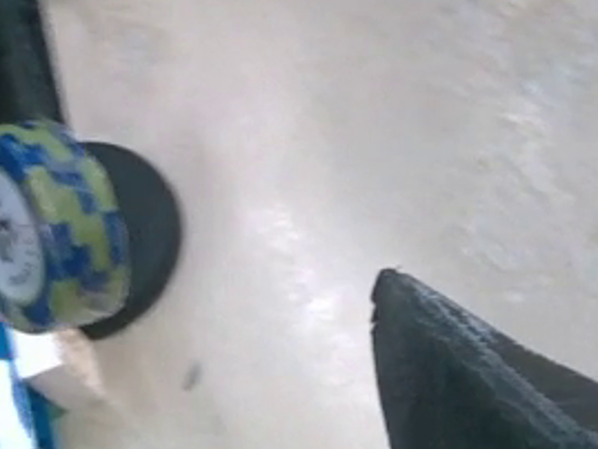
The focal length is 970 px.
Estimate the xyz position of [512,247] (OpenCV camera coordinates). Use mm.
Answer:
(98, 10, 476)

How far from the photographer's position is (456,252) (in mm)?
478

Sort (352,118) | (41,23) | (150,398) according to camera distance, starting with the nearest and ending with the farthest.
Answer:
(41,23) < (150,398) < (352,118)

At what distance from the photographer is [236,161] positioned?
0.512 metres

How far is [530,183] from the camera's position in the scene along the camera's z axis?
0.488 meters

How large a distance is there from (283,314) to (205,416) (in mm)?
61

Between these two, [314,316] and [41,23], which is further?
[314,316]

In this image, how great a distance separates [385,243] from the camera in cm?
48.4

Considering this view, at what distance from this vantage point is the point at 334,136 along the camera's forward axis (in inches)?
20.14

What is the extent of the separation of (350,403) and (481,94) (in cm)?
17.4

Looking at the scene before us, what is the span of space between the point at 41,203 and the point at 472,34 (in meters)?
0.401

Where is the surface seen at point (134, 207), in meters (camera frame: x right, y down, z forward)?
(-0.086, -0.009, 0.494)

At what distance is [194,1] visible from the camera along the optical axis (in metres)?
0.559

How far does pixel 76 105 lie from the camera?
0.539 metres

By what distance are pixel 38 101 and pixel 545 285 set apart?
1.103 feet

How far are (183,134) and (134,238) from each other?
0.070 m

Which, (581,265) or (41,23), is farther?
(581,265)

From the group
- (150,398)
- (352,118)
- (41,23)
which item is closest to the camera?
(41,23)

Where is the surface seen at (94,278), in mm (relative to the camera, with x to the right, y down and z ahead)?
(-36, 10, 168)

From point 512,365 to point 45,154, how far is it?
3.65 inches

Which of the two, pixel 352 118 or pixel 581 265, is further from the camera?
pixel 352 118

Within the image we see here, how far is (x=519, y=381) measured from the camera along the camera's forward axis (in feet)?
0.340

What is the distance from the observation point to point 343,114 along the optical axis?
1.694ft
